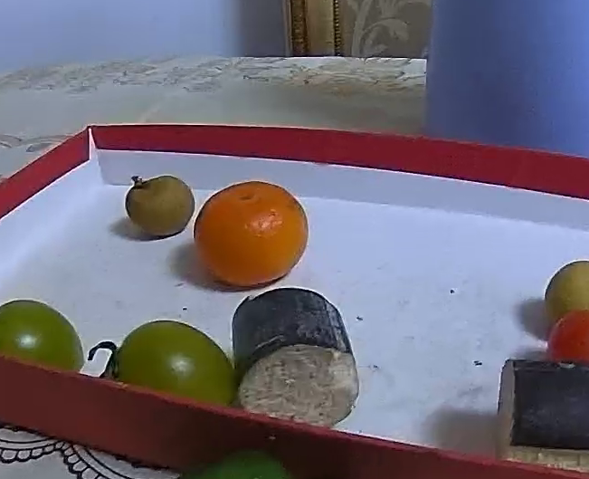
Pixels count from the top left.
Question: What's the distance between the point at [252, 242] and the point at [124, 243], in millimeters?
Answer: Roughly 79 mm.

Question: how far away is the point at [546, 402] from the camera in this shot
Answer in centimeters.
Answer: I'd estimate 15.6 cm.

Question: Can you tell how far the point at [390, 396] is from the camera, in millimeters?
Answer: Looks like 205 mm.

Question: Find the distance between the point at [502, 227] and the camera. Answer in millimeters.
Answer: Estimated at 300 mm.

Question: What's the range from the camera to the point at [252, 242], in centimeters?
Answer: That's 24.9 cm.

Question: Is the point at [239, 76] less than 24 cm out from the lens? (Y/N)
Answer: N

